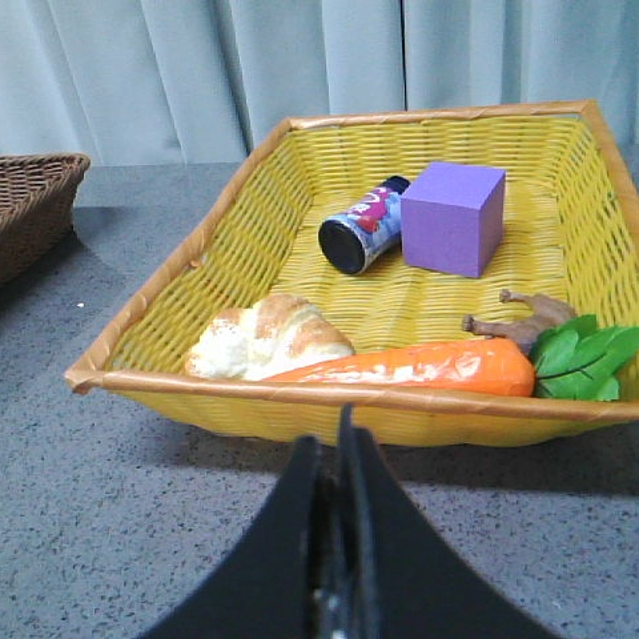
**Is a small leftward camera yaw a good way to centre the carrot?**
No.

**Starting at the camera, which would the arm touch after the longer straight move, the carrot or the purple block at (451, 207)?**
The purple block.

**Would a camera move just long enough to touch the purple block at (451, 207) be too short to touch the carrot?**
No.

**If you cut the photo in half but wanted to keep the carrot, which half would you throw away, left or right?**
Left.

